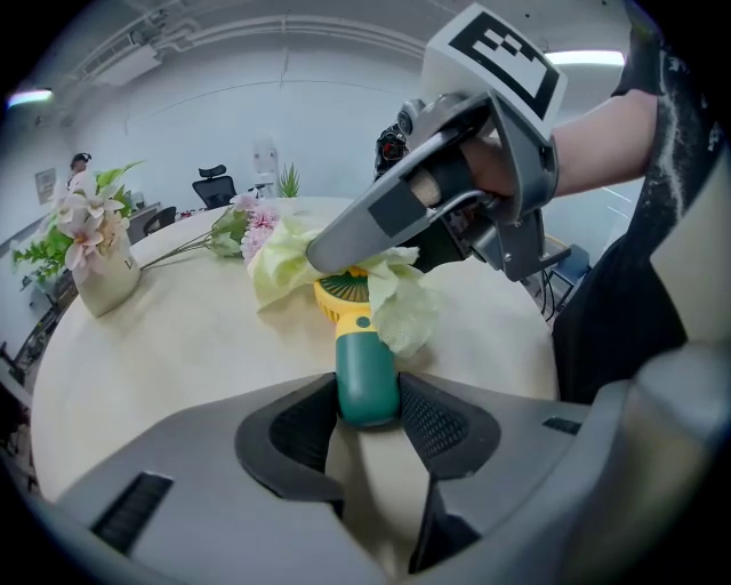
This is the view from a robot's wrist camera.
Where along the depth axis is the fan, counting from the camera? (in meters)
0.102 meters
